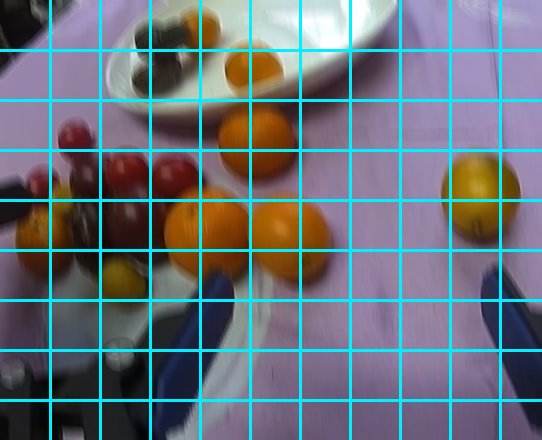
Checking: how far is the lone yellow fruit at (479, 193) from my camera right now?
Around 15.6 centimeters.
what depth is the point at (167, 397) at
Around 7.7 centimeters.
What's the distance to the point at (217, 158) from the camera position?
Around 25.7 centimeters.
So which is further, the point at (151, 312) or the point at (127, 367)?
The point at (151, 312).
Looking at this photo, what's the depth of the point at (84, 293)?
Around 22.8 centimeters.
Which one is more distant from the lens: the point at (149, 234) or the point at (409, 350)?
The point at (149, 234).
